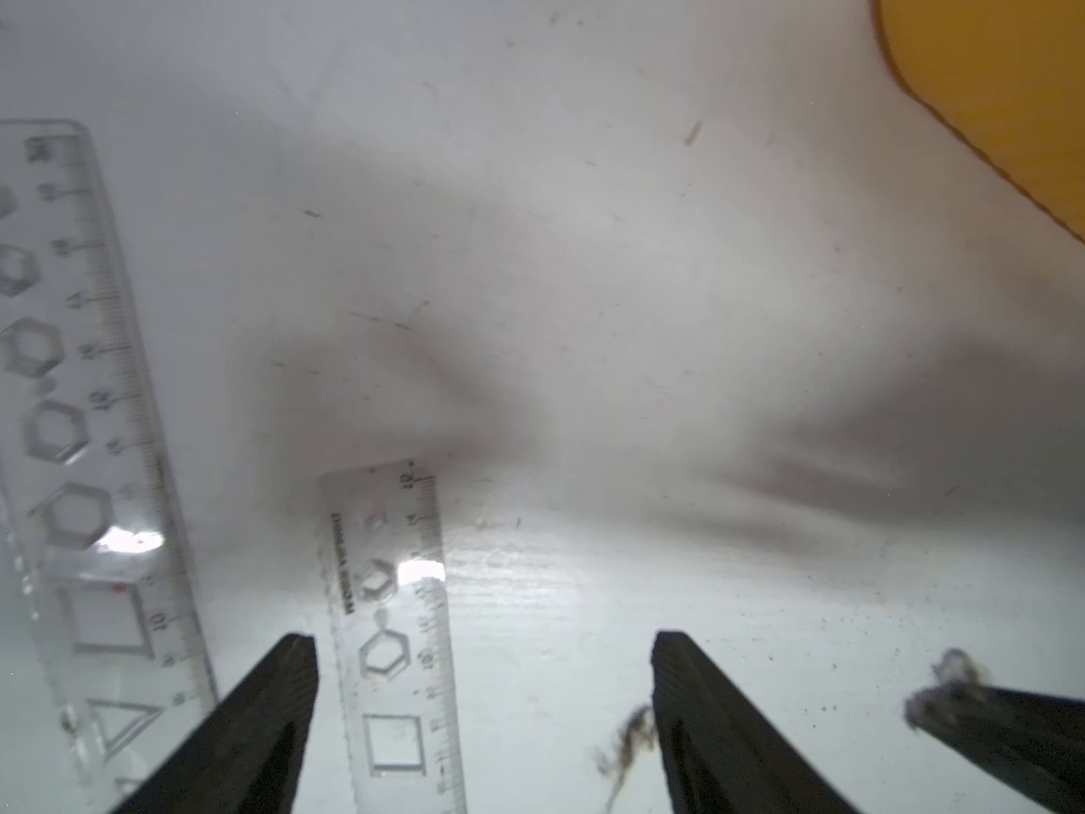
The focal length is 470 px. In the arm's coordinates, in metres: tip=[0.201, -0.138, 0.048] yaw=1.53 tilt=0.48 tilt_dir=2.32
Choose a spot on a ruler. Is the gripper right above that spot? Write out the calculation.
Ruler: pixel (5, 210)
Going straight down, the gripper lands at: (438, 557)
Gap right in the picture: about -0.086 m
Gap up in the picture: about 0.083 m
Picture right, in the arm's axes = (cos(yaw), sin(yaw)) = (cos(1.53), sin(1.53)) = (0.041, 0.999)
Picture up, in the arm's axes = (-sin(yaw), cos(yaw)) = (-0.999, 0.041)
Move = gap right * picture right + gap up * picture up = -0.086 * (0.041, 0.999) + 0.083 * (-0.999, 0.041) = (-0.086, -0.083) m
Target = tip + move = (0.201, -0.138) + (-0.086, -0.083) = (0.115, -0.221) m
Length of the move = sqrt((-0.086)^2 + (-0.083)^2) = 0.120 m
Lined up (within 0.02 m)? 0.120 >= 0.02, so no
